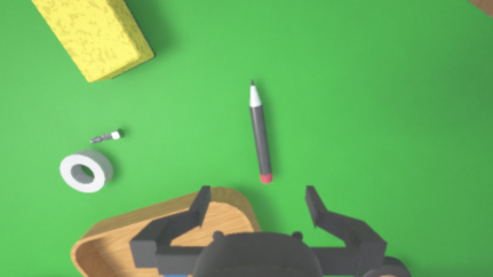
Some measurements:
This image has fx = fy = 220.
How much farther forward along the approach axis is the roll of tape located at <80, 175> than the fingertips in mm? Roughly is fine. Just the number. Answer: 139
Compute the lateral displacement of the roll of tape located at <80, 175> from the center of the fingertips. I need it in mm. Roughly is fine. Answer: left by 251
Along the approach direction, how far is the marker located at <260, 135> past the fingertips in mm? Roughly is fine. Just the number. Answer: 128
To aim at the sponge located at <87, 12>, where should the TCP go, across and up or down in mm? Roughly is fine. Answer: left by 161 and up by 132
Figure out the distance from the fingertips to the bolt located at <109, 136>. I need it in mm. Roughly is fine. Just the number. Answer: 237
If the hand keeps moving straight where it points, how far until the fingertips are level with the sponge located at <87, 12> in mm? Roughly is fine. Just the number. Answer: 101
